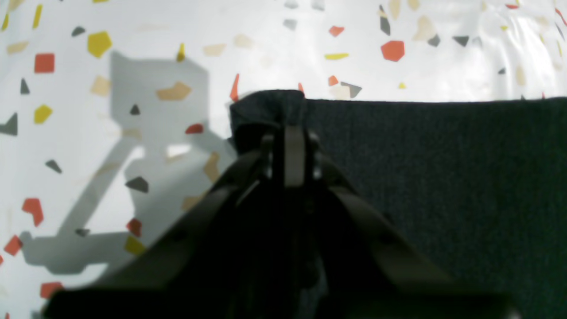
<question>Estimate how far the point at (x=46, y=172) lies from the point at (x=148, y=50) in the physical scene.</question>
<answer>about 10.0 cm</answer>
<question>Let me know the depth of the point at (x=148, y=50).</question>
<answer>about 16.1 cm</answer>
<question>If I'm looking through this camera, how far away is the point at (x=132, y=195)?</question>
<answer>about 15.3 cm</answer>
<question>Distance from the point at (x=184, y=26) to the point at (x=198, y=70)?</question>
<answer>about 3.3 cm</answer>
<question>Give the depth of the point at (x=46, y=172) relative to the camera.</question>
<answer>about 14.5 cm</answer>
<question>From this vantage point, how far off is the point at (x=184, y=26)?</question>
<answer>about 16.6 cm</answer>
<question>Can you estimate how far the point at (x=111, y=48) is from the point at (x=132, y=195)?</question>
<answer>about 9.8 cm</answer>
